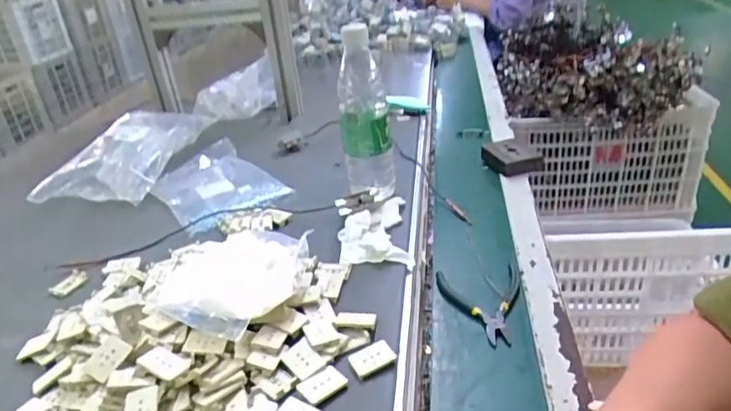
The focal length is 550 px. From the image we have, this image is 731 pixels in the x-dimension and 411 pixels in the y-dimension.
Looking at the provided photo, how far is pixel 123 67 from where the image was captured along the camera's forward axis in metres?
2.61

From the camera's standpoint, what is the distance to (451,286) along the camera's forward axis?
623mm

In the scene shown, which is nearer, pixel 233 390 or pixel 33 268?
pixel 233 390

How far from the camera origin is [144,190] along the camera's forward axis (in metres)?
0.80

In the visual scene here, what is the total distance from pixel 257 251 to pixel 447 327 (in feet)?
0.69

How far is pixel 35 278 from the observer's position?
659mm

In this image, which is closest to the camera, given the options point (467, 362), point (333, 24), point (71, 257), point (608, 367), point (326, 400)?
point (326, 400)

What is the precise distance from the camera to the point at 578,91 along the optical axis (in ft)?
4.97

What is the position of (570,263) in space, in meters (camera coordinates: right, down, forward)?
(0.346, 0.098, 0.935)

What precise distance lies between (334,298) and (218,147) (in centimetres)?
39.4

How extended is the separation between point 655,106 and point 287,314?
4.352 ft

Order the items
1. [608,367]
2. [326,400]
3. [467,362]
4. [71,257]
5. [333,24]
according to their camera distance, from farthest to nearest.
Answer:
[333,24] > [608,367] > [71,257] > [467,362] > [326,400]

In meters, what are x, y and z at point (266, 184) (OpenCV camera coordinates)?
(-0.140, -0.029, 0.780)

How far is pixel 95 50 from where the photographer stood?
2502 mm

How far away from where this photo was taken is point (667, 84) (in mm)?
1478

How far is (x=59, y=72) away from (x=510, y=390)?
7.975 ft

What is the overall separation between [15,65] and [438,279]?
7.235ft

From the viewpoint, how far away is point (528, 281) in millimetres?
621

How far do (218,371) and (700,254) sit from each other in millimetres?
818

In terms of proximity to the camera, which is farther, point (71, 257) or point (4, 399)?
point (71, 257)

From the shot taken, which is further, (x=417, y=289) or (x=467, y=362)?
(x=417, y=289)

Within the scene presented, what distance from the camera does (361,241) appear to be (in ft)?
2.06

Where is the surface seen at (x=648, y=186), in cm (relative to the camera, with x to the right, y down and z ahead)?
(78.8, -5.3, 154.2)
